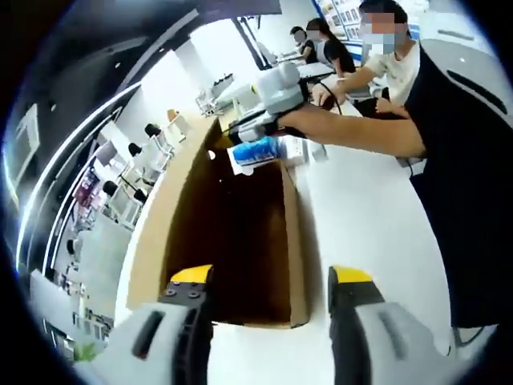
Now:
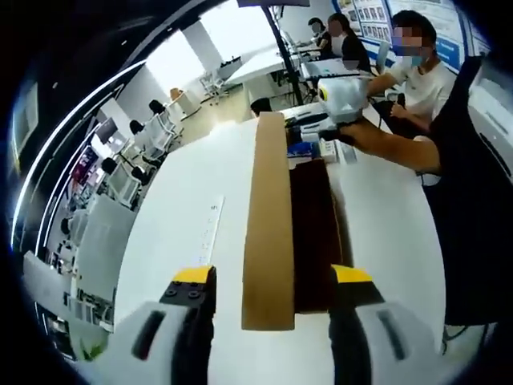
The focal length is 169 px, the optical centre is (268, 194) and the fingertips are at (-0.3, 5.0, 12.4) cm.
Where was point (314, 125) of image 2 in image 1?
[252, 122]
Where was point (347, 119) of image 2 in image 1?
[282, 108]
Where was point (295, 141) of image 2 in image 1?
[236, 142]
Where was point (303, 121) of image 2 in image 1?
[244, 120]
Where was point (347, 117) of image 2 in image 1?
[282, 105]
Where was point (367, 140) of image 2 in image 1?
[313, 127]
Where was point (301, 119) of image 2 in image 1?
[243, 118]
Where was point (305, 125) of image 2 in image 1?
[244, 124]
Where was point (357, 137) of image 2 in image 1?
[299, 125]
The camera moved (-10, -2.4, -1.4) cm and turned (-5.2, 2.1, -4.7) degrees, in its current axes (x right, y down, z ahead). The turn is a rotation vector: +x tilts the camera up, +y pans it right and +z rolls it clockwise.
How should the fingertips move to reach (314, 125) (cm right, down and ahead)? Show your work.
Match in image 1: (252, 122)
Lens distortion: too large to triangulate
Depth by eye ≈ 27.1 cm
Right of the camera ≈ 8.1 cm
Down from the camera ≈ -12.0 cm
From the fingertips = (right, down, depth) − fingertips = (8.1, -12.0, 27.1) − (-0.3, 5.0, 12.4) = (8.4, -17.0, 14.7) cm
Is that point where the fingertips would close? no
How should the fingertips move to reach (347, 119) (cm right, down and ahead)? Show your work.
Match in image 1: (282, 108)
Lens distortion: too large to triangulate
Depth by eye ≈ 24.4 cm
Right of the camera ≈ 13.4 cm
Down from the camera ≈ -12.6 cm
From the fingertips = (right, down, depth) − fingertips = (13.4, -12.6, 24.4) − (-0.3, 5.0, 12.4) = (13.7, -17.6, 12.0) cm
Is that point where the fingertips would close? no
